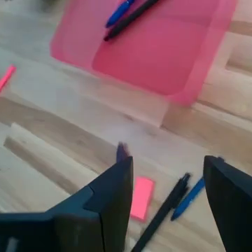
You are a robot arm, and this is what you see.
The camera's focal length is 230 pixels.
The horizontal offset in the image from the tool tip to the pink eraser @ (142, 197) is 2 cm left.
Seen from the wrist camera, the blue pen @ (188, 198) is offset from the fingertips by 3 cm right.
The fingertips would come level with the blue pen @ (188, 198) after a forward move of 11 cm.
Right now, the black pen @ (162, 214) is 16 cm from the gripper tips.
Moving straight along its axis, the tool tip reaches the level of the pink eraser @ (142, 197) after 12 cm.
